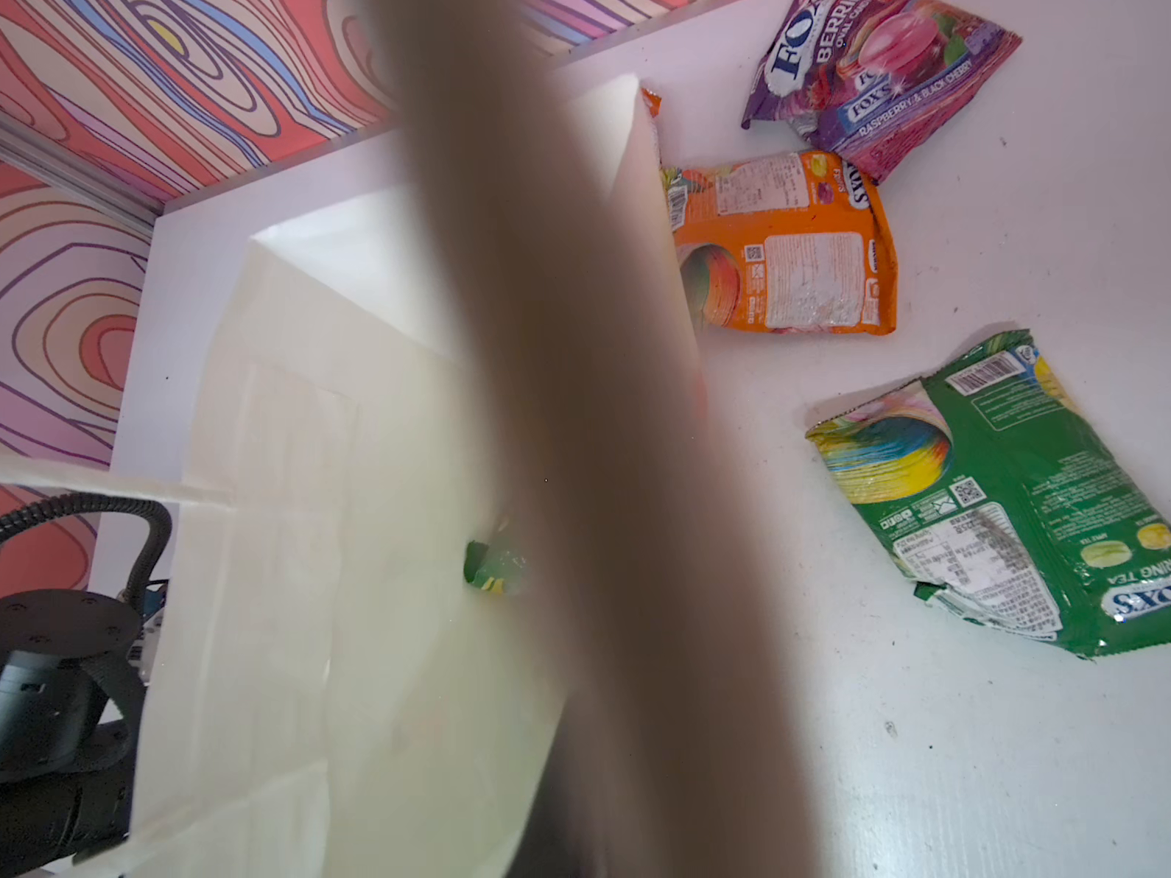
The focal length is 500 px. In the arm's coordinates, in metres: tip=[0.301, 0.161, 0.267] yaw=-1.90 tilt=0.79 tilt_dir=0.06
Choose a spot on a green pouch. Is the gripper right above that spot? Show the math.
Green pouch: at (985, 483)
Where the gripper would land: (721, 612)
Offset right in the image ≈ 0.144 m
Offset up in the image ≈ 0.066 m
Image right, in the arm's axes = (cos(yaw), sin(yaw)) = (cos(-1.90), sin(-1.90)) = (-0.323, -0.946)
Image up, in the arm's axes = (-sin(yaw), cos(yaw)) = (0.946, -0.323)
Move = offset right × image right + offset up × image up = 0.144 × (-0.323, -0.946) + 0.066 × (0.946, -0.323) = (0.016, -0.158) m
New position = tip + move = (0.301, 0.161) + (0.016, -0.158) = (0.317, 0.003) m
Length of the move = √(0.016² + (-0.158)²) = 0.159 m
Lined up (within 0.02 m)? 0.159 ≥ 0.02, so no
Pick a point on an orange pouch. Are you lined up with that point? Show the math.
Orange pouch: at (784, 244)
Where the gripper would land: (721, 612)
Offset right in the image ≈ 0.059 m
Offset up in the image ≈ 0.219 m
Image right, in the arm's axes = (cos(yaw), sin(yaw)) = (cos(-1.90), sin(-1.90)) = (-0.323, -0.946)
Image up, in the arm's axes = (-sin(yaw), cos(yaw)) = (0.946, -0.323)
Move = offset right × image right + offset up × image up = 0.059 × (-0.323, -0.946) + 0.219 × (0.946, -0.323) = (0.188, -0.127) m
New position = tip + move = (0.301, 0.161) + (0.188, -0.127) = (0.489, 0.034) m
Length of the move = √(0.188² + (-0.127)²) = 0.227 m
Lined up (within 0.02 m)? 0.227 ≥ 0.02, so no
